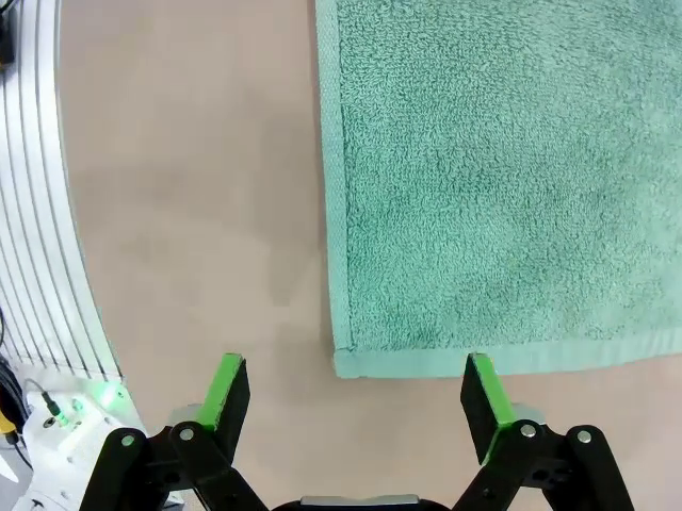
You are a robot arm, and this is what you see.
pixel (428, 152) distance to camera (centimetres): 14
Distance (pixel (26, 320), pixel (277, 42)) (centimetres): 48
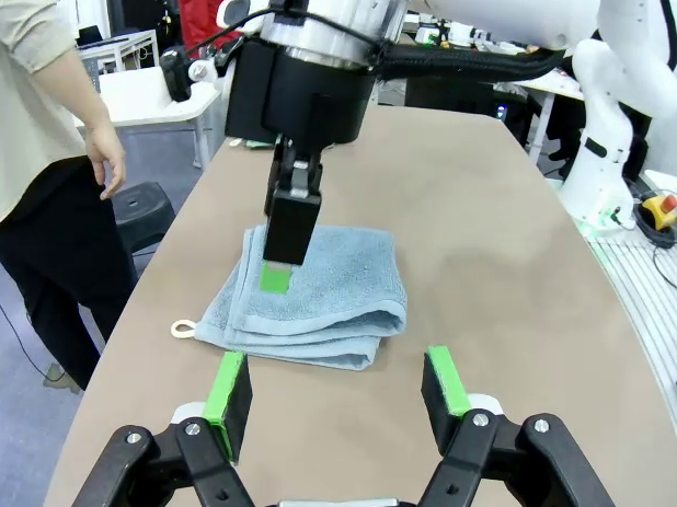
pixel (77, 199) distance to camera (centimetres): 59
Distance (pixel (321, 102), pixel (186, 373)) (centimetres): 27
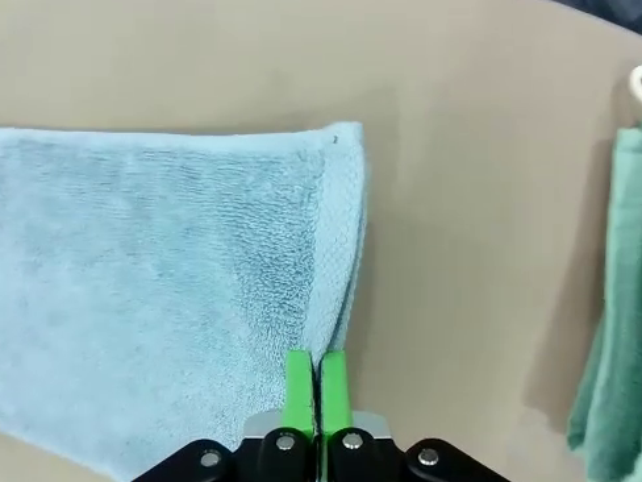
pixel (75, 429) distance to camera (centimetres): 20
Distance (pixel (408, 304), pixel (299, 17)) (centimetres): 14
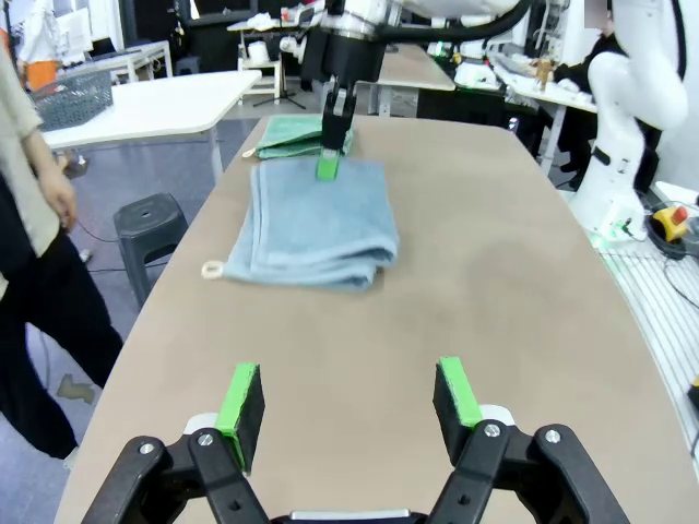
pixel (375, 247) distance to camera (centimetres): 45
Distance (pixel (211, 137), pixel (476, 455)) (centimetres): 123
